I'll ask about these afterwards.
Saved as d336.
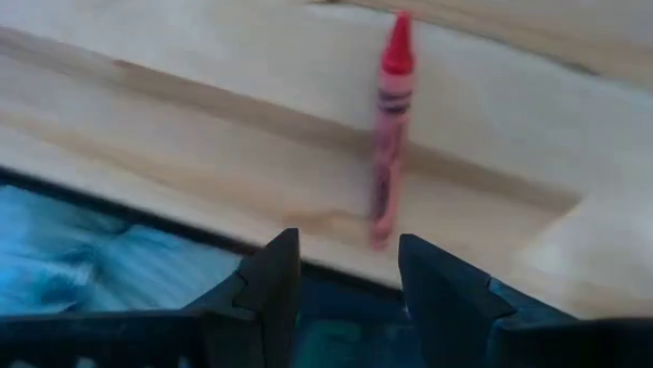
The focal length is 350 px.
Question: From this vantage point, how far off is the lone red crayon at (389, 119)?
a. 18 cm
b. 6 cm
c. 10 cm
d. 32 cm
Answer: c

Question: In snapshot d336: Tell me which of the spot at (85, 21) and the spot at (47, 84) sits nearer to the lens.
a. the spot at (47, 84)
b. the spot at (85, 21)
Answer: b

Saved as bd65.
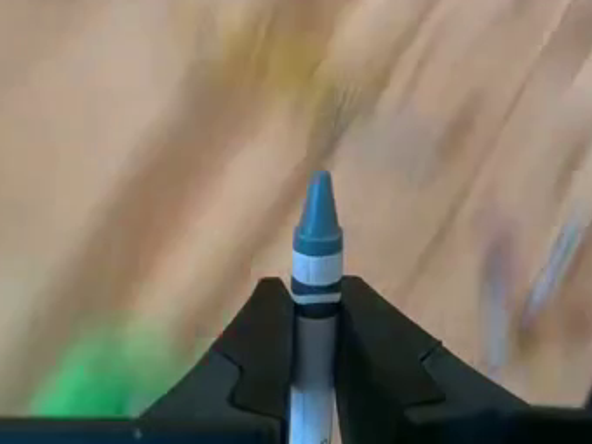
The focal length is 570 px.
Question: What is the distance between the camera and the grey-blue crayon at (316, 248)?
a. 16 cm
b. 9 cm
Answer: b

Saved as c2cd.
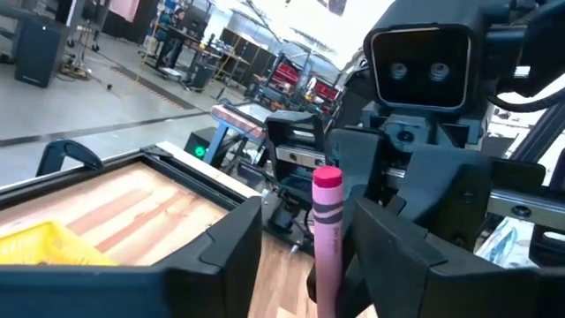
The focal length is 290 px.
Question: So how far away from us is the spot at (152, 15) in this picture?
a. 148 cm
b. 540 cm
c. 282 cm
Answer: b

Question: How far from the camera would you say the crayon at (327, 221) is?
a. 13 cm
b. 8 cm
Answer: b

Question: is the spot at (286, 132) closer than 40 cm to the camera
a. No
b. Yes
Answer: b

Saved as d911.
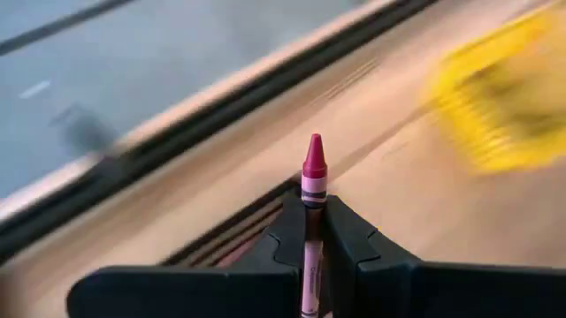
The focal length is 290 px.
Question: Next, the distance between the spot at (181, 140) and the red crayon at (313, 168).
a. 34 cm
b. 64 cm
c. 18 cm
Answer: c

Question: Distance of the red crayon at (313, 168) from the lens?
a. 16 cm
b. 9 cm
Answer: b

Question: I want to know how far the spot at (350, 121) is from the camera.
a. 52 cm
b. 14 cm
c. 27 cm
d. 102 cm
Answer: c

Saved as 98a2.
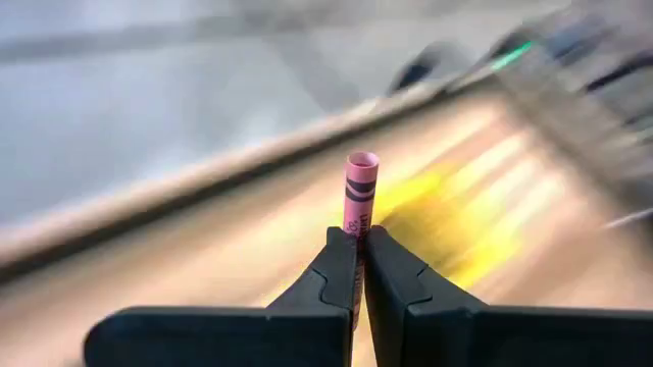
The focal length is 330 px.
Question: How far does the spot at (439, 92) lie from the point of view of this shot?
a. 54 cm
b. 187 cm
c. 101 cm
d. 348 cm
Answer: a

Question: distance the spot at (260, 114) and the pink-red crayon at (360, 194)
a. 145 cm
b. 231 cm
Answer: a

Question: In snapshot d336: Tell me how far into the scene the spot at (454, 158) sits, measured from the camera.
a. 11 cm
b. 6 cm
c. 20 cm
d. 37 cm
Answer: a

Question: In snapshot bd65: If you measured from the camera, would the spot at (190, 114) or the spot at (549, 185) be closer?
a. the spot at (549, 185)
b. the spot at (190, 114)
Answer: b

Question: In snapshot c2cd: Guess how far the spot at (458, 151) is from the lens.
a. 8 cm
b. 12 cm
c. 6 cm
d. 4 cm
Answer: b

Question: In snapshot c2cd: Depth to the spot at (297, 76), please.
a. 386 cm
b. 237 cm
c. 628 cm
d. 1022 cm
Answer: a

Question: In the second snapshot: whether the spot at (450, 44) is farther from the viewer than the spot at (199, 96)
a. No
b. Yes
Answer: b

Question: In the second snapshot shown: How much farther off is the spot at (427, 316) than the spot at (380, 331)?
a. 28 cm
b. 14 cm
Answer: a

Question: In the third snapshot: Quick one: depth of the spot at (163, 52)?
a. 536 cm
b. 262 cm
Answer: a

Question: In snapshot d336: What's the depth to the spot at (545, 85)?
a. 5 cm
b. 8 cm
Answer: b

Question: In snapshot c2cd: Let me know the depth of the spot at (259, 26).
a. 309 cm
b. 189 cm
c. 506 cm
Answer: c

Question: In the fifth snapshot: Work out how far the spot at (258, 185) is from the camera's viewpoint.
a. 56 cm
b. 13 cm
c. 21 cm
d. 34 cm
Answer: d

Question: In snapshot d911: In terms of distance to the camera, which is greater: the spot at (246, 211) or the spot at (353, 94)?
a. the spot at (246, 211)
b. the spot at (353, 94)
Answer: b

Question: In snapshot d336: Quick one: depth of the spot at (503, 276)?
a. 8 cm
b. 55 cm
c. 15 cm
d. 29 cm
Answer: c

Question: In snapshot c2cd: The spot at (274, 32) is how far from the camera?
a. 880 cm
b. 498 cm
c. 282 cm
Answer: b

